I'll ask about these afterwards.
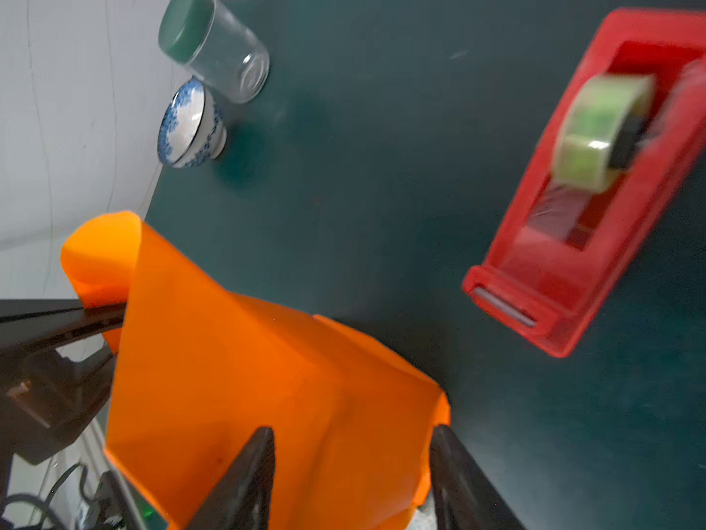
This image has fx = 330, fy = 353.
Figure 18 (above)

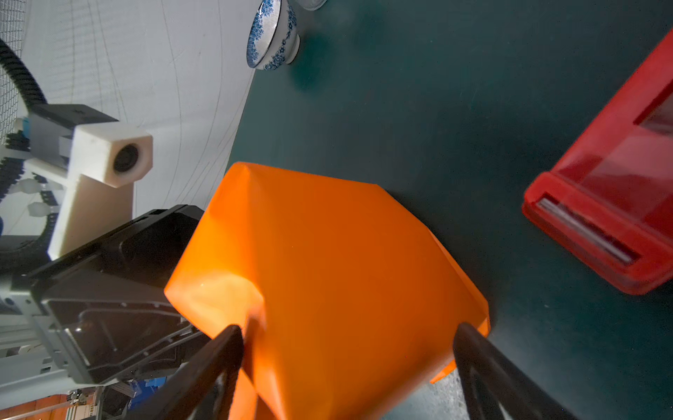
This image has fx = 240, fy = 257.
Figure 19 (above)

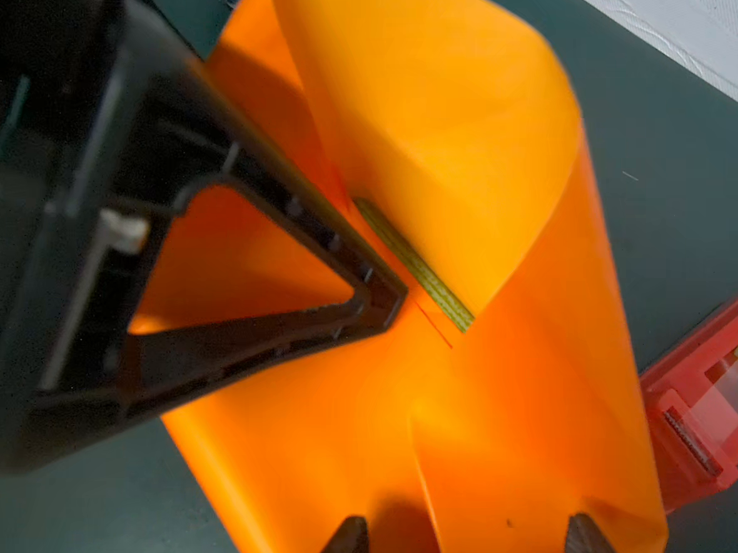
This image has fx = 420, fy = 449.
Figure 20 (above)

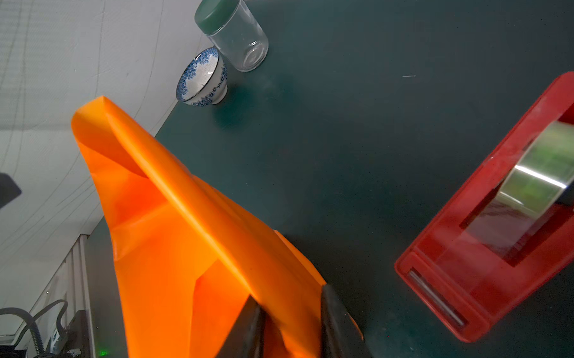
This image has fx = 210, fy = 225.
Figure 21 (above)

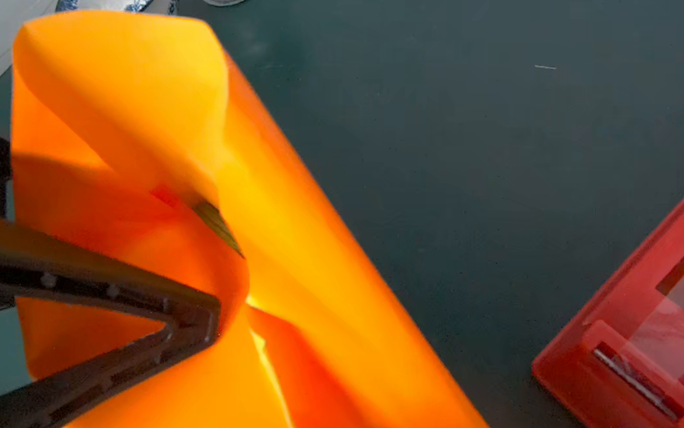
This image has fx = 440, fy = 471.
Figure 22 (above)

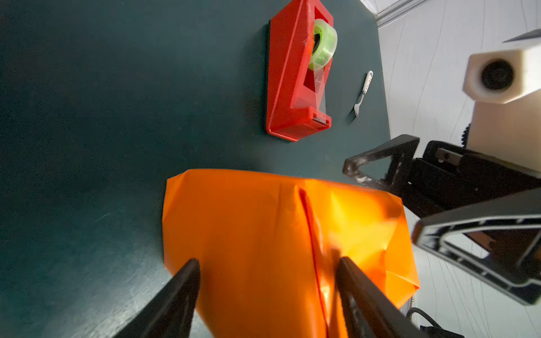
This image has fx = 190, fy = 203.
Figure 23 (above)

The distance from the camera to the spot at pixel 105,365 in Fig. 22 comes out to eleven centimetres.
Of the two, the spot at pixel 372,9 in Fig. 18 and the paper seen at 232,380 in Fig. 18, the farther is the spot at pixel 372,9 in Fig. 18.
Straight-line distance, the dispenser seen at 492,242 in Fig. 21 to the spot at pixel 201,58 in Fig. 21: fifty-one centimetres.
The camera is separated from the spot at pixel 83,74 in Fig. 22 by eleven centimetres.
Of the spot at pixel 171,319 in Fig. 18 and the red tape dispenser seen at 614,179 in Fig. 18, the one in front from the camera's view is the spot at pixel 171,319 in Fig. 18.
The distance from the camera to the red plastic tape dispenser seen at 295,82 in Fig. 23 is twenty-two centimetres.
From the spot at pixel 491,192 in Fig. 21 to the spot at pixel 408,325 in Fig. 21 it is eleven centimetres.
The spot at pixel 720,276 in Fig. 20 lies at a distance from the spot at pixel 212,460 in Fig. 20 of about thirty-three centimetres.
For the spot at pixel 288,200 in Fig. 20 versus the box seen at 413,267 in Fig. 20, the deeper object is the box seen at 413,267 in Fig. 20.
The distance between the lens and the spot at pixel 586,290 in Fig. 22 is twenty-four centimetres.
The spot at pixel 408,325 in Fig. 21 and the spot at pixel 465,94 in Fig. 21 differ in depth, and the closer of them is the spot at pixel 408,325 in Fig. 21.
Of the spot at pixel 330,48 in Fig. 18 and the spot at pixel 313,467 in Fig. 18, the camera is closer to the spot at pixel 313,467 in Fig. 18.
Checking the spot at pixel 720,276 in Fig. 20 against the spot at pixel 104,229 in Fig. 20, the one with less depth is the spot at pixel 104,229 in Fig. 20.
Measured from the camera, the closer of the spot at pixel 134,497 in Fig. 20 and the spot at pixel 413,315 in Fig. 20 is the spot at pixel 413,315 in Fig. 20.
